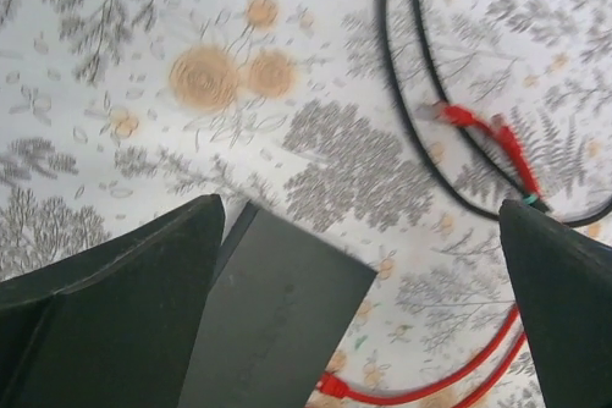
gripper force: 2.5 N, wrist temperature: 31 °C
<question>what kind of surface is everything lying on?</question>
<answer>a whitish surface with a leafy, floral print</answer>
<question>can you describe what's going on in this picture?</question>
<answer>a dark, boxy device sits on a light surface with a plant and flower pattern, with a red cable at its lower right edge. another red cable end lies near a looped black cable toward the upper right. dark gripper fingers come in from the left and right sides.</answer>
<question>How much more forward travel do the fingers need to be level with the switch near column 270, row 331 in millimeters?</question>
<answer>23</answer>
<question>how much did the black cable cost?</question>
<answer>can't tell from the photo</answer>
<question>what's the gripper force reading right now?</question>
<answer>2.5 N</answer>
